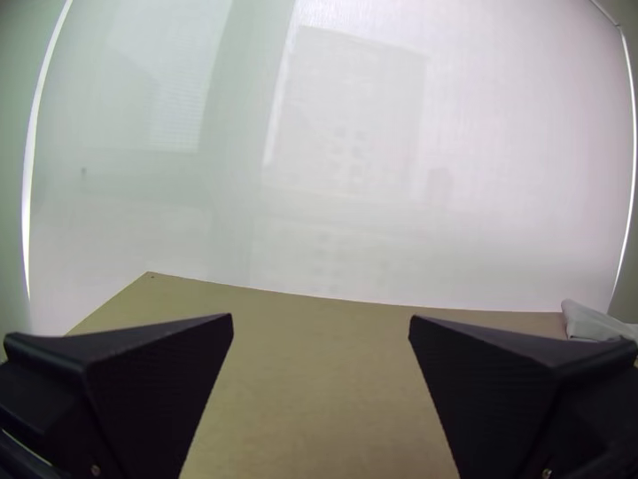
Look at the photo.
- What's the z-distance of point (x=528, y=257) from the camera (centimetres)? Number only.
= 65.1
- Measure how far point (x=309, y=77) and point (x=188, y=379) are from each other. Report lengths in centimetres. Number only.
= 57.0
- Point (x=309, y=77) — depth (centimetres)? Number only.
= 52.5
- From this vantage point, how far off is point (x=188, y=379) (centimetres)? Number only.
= 7.2
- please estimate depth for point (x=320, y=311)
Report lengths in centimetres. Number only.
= 51.3
